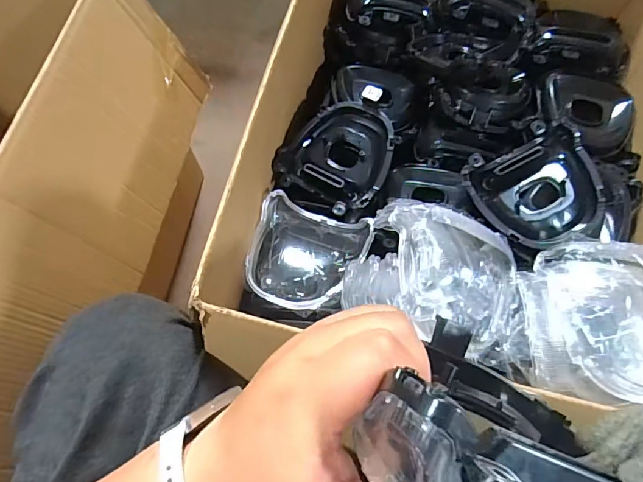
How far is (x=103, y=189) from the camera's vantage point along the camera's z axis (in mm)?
526

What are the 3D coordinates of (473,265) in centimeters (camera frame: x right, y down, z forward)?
(13.6, 2.1, 40.0)

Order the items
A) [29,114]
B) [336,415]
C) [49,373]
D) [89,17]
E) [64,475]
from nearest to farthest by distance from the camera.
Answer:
[336,415]
[64,475]
[49,373]
[29,114]
[89,17]

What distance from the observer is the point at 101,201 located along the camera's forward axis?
0.523m

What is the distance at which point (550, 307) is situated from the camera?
41.0 cm

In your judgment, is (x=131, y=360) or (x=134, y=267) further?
(x=134, y=267)

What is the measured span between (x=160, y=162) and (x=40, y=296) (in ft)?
0.761

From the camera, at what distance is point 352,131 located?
1.835 feet

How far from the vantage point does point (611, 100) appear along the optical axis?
0.565 meters

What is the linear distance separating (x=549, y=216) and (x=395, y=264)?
210 millimetres

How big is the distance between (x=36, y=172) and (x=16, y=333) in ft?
0.526

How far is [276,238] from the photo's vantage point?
0.550 meters

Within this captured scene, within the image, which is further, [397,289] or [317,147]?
[317,147]

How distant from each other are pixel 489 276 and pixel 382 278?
0.398 ft

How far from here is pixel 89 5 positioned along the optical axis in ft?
1.652

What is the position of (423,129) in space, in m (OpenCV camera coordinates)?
(0.133, -0.145, 0.585)

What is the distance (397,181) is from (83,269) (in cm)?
39.6

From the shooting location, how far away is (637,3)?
0.609 metres

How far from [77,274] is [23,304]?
0.065 meters

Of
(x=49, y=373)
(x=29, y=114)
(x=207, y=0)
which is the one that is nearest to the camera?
(x=49, y=373)

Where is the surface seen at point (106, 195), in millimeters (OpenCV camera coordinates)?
(-254, -54, 530)

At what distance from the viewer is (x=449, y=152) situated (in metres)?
0.565

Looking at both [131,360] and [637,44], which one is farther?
[637,44]
